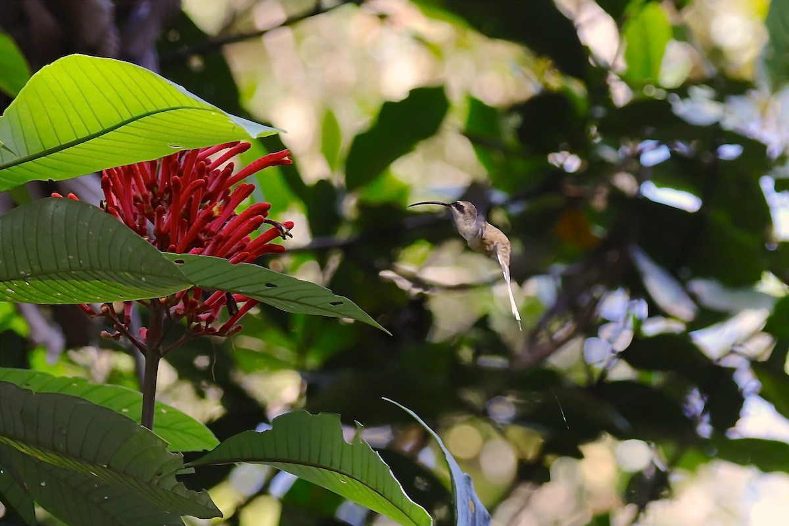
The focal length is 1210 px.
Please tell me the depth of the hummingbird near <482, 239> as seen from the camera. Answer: 43.3 inches
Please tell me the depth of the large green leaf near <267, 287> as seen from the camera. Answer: 32.6 inches
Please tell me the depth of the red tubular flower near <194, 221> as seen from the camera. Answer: 36.0 inches
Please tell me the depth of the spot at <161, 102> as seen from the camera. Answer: 32.2 inches
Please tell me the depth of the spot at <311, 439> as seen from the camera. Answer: 34.7 inches
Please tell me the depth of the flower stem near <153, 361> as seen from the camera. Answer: 34.9 inches
